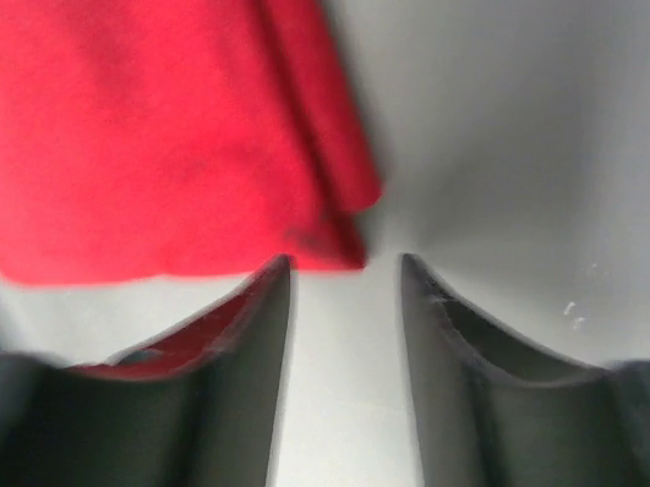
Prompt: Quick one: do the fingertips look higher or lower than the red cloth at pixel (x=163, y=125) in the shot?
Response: The fingertips are lower in the shot.

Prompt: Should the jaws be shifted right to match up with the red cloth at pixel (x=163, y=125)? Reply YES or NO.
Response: NO

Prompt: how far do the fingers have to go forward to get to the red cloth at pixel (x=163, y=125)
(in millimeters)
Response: 39 millimeters in the pointing direction.

